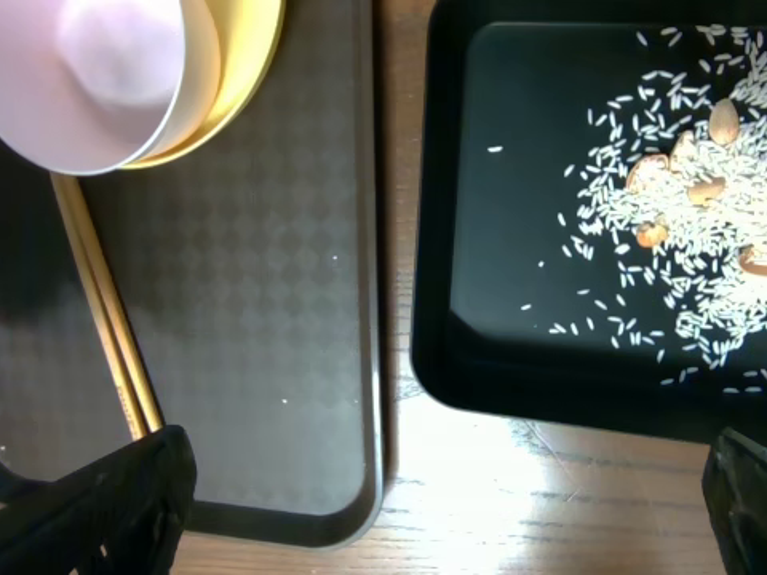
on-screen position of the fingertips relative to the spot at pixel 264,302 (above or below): below
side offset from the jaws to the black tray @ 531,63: right by 0.04 m
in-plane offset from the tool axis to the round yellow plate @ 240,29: left by 0.10 m and up by 0.08 m
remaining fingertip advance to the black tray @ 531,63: 0.19 m
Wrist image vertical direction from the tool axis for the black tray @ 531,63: up
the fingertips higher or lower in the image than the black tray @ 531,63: lower
